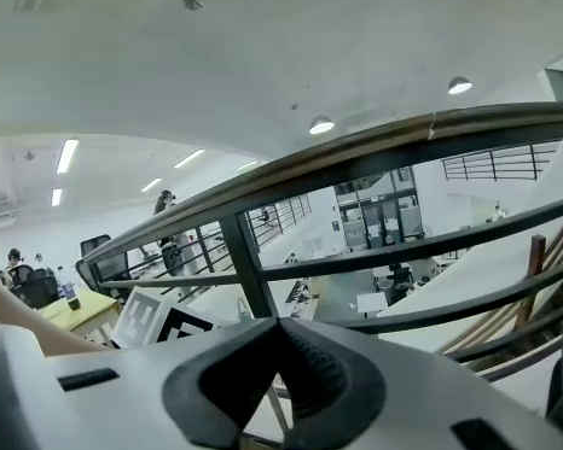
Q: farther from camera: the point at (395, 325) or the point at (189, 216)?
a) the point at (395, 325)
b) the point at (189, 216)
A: b
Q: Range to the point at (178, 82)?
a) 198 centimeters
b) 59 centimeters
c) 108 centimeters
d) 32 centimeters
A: a
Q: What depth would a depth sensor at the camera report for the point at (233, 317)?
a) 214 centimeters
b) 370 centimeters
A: a
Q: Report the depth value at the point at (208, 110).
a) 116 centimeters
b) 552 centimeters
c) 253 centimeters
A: c
